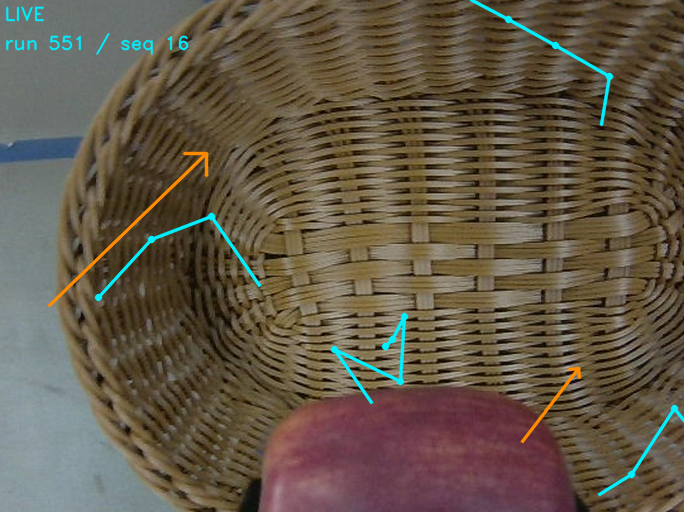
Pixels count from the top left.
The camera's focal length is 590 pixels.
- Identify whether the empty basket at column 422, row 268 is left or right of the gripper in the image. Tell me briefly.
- Right, no doubt.
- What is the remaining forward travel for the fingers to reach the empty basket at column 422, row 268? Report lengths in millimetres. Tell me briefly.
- Still 136 millimeters.
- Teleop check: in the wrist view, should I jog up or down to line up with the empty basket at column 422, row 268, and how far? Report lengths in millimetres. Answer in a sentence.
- Nudge it 55 millimeters up.
